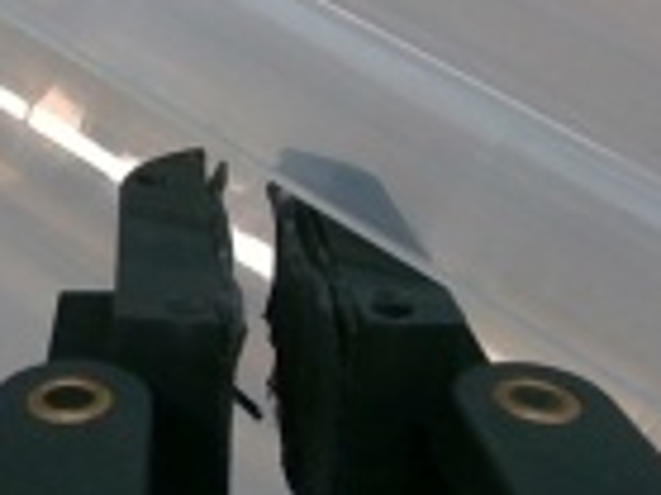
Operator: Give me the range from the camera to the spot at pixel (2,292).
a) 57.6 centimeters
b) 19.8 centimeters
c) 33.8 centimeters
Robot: c
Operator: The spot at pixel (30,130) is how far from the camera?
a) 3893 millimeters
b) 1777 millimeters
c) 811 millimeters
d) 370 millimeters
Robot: d
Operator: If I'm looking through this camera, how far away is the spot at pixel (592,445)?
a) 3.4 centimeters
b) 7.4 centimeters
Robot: b
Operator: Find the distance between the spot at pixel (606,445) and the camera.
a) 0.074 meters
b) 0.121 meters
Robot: a
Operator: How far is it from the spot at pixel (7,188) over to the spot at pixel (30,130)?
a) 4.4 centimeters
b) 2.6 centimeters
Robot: b
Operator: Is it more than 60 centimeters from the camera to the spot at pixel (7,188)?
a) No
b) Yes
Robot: a
